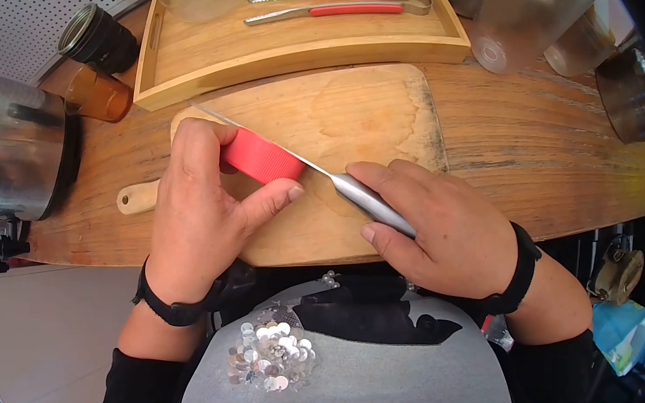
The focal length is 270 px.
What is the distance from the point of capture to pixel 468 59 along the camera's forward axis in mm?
244

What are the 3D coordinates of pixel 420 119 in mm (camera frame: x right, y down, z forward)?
(94, -76, 230)

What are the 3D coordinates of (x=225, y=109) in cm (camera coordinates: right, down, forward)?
(-9.6, -9.6, 24.8)

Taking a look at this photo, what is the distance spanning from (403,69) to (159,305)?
0.306 m

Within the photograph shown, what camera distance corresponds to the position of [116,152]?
276 mm

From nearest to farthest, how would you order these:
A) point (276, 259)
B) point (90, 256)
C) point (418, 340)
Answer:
point (418, 340) < point (276, 259) < point (90, 256)

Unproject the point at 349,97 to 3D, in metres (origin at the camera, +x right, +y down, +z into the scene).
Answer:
(0.028, -0.098, 0.236)

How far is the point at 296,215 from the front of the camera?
0.235 m

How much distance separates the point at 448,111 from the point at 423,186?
0.448 feet

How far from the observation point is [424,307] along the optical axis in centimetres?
20.1

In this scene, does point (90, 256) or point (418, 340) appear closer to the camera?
point (418, 340)

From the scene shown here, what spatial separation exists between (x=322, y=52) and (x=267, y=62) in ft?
0.177

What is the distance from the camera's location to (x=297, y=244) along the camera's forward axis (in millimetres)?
235

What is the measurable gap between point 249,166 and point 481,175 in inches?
8.90

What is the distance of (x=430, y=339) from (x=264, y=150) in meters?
0.185

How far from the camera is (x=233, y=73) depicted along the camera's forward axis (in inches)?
9.45

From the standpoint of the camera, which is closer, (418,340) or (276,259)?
(418,340)

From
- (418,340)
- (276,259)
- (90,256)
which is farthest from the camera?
(90,256)

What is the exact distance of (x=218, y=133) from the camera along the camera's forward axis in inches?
6.47

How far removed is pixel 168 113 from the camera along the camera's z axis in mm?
270

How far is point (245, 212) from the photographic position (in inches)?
6.84

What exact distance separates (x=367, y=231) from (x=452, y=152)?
0.134 m
